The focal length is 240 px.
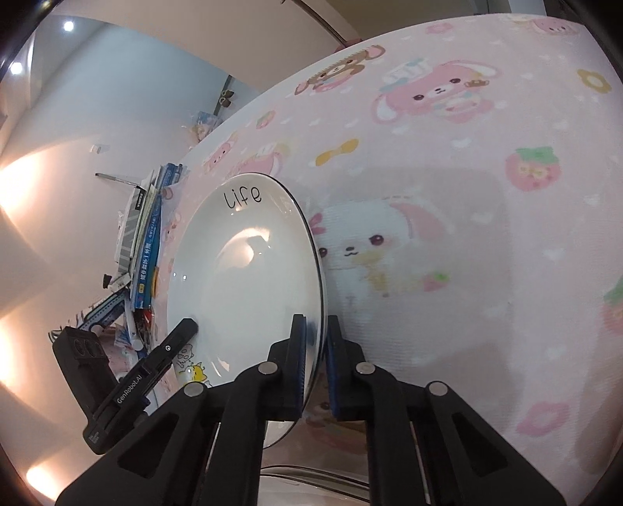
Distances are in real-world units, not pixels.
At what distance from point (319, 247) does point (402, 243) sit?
0.177 feet

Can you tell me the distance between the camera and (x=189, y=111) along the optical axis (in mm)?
2177

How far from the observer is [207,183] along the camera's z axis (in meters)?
0.29

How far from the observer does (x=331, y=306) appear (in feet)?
0.45

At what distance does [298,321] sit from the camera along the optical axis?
115 mm

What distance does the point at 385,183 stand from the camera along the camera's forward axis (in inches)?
5.01

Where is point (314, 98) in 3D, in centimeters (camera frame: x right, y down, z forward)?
(0.3, -14.8, 18.4)

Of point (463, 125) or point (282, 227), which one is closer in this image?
point (463, 125)

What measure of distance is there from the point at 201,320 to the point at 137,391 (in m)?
0.10

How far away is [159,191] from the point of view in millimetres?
387

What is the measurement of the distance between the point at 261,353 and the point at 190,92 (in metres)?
3.26

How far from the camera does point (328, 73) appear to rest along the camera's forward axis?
180mm

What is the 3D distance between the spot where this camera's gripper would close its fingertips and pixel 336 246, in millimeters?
48

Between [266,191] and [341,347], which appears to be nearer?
[341,347]

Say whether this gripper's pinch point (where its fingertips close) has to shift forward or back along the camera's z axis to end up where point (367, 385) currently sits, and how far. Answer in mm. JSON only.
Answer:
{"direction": "back", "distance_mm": 58}

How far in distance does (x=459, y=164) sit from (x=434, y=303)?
7.3 centimetres

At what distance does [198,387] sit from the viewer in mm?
66

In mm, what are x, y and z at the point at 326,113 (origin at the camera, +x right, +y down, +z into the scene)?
(13, -120, 169)

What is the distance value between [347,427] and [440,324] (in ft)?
0.26

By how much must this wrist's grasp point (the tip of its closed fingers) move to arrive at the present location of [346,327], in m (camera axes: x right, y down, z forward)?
(0.019, 0.001, -0.002)

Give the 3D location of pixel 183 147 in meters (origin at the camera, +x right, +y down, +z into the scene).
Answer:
(-1.407, -1.254, 2.183)

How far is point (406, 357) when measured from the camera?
0.10m

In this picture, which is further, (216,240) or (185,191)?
(185,191)

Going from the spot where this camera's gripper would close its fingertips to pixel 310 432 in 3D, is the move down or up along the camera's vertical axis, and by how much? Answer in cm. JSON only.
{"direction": "down", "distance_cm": 7.5}

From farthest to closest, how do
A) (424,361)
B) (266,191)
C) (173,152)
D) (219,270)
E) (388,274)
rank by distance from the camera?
(173,152), (219,270), (266,191), (388,274), (424,361)

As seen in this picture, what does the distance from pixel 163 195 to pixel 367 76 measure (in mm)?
415

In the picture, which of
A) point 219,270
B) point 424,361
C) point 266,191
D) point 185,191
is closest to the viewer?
point 424,361
